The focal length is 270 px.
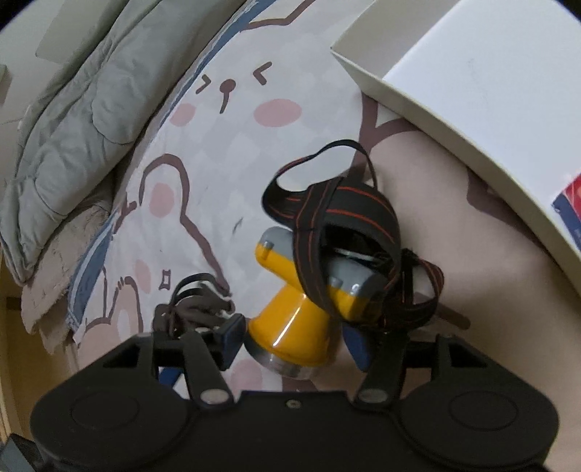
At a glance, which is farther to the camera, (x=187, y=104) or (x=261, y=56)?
(x=187, y=104)

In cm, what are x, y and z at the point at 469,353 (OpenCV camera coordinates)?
(5.5, 3.2, 6.9)

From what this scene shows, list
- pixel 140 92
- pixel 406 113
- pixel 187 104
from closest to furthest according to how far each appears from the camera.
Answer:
pixel 406 113 < pixel 187 104 < pixel 140 92

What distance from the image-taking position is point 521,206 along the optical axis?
85mm

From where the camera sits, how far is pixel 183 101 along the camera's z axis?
25.8 cm

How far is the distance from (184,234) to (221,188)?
0.218 feet

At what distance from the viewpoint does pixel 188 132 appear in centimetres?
25.3

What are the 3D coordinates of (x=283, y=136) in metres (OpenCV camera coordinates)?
(-0.010, -0.090, 0.198)

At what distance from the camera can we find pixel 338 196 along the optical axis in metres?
0.107

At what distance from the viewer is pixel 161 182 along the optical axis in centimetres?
27.6

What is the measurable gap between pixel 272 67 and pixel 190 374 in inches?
9.80

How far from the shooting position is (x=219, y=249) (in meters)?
0.225

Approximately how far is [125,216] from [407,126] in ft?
1.173

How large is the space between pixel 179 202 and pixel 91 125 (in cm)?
32.7

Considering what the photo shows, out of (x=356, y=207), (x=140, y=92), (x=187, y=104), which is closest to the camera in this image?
(x=356, y=207)

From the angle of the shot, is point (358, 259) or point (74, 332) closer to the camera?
point (358, 259)

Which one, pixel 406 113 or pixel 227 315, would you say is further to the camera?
pixel 227 315

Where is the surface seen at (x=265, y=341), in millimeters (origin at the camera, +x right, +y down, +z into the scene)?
(-14, 41, 118)

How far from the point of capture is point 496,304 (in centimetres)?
10.5

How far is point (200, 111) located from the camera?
0.246 metres

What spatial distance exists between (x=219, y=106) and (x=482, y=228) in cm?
24.7

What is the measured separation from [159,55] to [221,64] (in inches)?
8.08

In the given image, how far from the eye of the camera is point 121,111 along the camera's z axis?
35.4 cm
